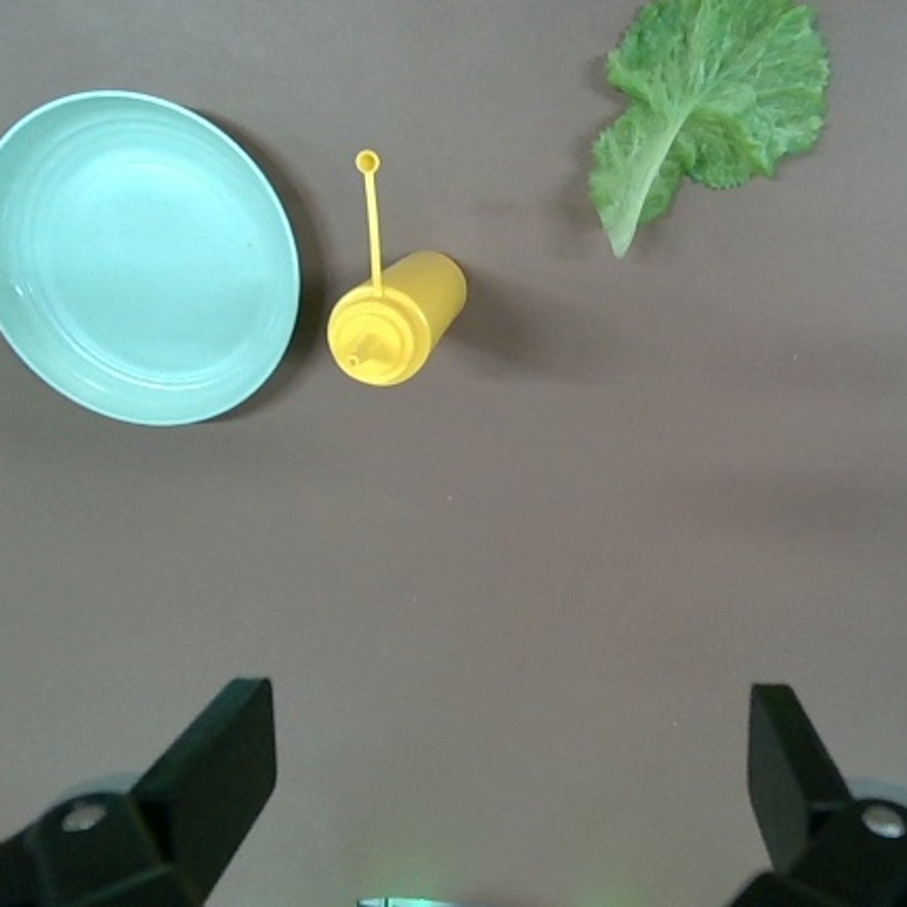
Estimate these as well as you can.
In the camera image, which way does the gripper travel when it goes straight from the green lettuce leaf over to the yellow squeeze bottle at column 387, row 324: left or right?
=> left
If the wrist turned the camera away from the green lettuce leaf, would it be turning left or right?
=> left
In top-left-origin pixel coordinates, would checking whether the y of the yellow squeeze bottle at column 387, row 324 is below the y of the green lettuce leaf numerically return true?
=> no
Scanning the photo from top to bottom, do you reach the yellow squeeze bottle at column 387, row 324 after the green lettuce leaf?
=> yes
